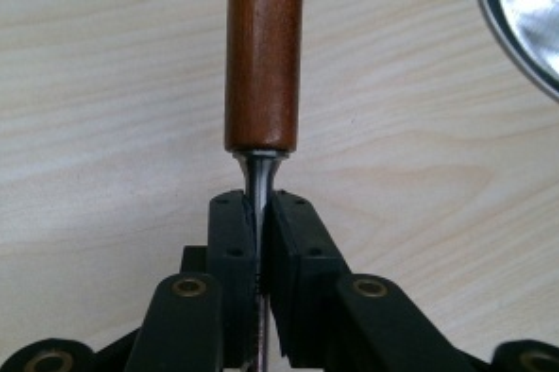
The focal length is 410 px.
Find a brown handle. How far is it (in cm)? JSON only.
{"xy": [261, 84], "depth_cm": 9.4}
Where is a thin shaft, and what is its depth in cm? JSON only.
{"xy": [259, 163], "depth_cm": 10.0}
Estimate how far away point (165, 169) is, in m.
0.15
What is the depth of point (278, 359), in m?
0.15
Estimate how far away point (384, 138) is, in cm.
17.2
